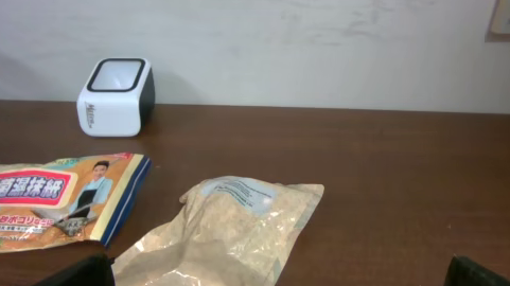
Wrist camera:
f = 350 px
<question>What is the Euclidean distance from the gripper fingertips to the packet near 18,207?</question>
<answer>340 mm</answer>
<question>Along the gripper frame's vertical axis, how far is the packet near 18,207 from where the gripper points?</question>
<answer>118 mm down</answer>
